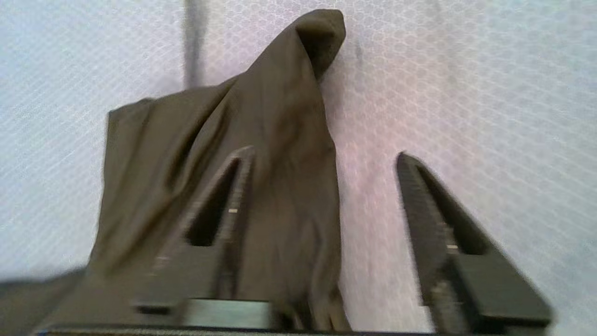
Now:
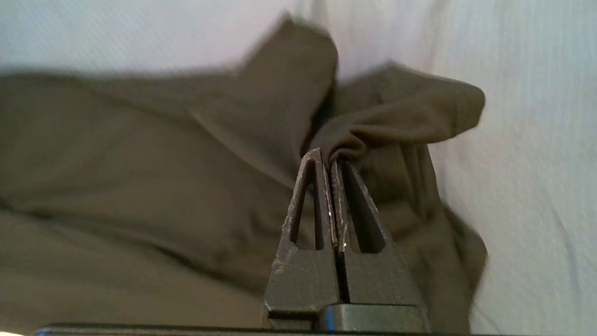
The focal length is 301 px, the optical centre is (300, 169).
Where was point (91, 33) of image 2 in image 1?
out of view
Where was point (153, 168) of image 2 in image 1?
out of view
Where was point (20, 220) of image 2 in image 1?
out of view
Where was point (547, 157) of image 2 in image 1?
out of view
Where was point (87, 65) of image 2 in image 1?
out of view
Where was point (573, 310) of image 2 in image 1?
out of view
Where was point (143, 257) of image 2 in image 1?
out of view
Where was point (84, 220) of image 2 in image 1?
out of view
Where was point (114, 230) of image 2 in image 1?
out of view
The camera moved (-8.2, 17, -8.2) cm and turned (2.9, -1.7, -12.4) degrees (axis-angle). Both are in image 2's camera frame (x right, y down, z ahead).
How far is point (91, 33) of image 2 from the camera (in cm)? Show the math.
Match in image 1: out of view, so can't triangulate
Depth ≈ 36.1 cm
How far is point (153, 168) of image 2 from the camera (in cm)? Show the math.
Match in image 1: out of view, so can't triangulate
Depth ≈ 28.4 cm
